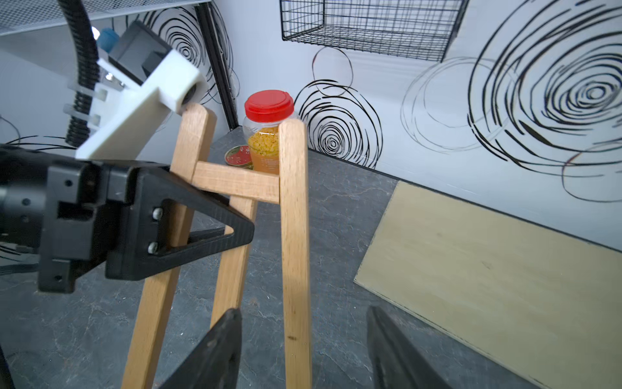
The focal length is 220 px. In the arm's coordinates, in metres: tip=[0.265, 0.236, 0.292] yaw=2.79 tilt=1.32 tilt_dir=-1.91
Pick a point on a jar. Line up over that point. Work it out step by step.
Jar: at (269, 106)
Going straight down, the gripper lands at: (310, 367)
Error right in the picture ~ -0.082 m
Error up in the picture ~ 0.412 m
Picture right, in the arm's axes = (cos(yaw), sin(yaw)) = (cos(2.79), sin(2.79)) = (-0.939, 0.344)
Picture up, in the arm's axes = (-sin(yaw), cos(yaw)) = (-0.344, -0.939)
Move = error right * picture right + error up * picture up = -0.082 * (-0.939, 0.344) + 0.412 * (-0.344, -0.939) = (-0.065, -0.415) m
New position = tip + move = (0.265, 0.236) + (-0.065, -0.415) = (0.200, -0.179) m
Length of the move = sqrt((-0.065)**2 + (-0.415)**2) = 0.420 m
Lined up to begin with (within 0.02 m)? 0.420 >= 0.02, so no
